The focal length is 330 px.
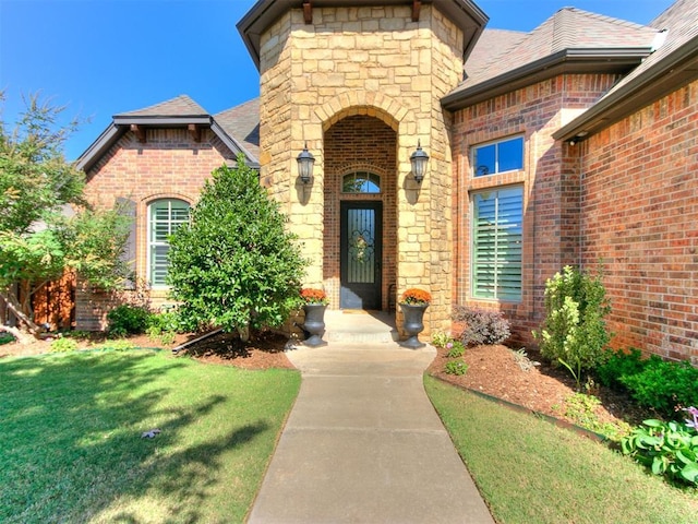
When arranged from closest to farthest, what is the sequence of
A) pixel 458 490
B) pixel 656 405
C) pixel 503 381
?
pixel 458 490
pixel 656 405
pixel 503 381

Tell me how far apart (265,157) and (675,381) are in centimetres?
683

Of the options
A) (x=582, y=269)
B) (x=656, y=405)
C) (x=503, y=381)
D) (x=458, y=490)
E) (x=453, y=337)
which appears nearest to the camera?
(x=458, y=490)

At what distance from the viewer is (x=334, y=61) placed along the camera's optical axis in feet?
19.8

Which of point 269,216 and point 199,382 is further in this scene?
point 269,216

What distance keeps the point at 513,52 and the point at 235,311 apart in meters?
7.12

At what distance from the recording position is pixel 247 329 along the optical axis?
571 centimetres

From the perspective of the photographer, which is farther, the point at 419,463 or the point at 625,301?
the point at 625,301

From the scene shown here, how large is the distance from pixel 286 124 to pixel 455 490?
6032mm

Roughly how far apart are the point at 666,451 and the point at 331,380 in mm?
3171

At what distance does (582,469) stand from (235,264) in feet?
14.8

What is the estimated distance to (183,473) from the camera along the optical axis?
7.79ft

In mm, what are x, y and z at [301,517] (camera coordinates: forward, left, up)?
(2023, 294, -1586)

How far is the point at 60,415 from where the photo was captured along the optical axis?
11.0ft

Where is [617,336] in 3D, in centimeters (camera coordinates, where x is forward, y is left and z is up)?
(441, -363, -101)

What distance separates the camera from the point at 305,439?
288 cm

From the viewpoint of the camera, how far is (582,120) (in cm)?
461

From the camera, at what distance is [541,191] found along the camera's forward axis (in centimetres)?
541

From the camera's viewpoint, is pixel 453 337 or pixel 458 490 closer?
pixel 458 490

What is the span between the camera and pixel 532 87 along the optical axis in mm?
5531

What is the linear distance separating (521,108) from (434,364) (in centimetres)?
456

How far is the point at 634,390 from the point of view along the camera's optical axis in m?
3.43

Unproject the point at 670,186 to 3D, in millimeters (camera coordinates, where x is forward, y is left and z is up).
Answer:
(3703, -3644, 860)
